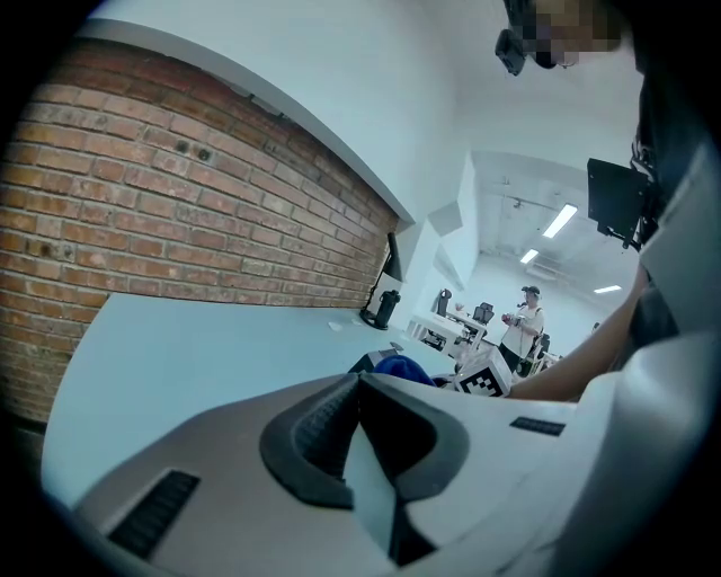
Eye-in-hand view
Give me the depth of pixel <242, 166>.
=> 40.7 cm.
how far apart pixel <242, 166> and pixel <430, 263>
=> 134.8 cm.
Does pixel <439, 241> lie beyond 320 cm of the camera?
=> No.
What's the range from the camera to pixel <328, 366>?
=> 43.8 cm.
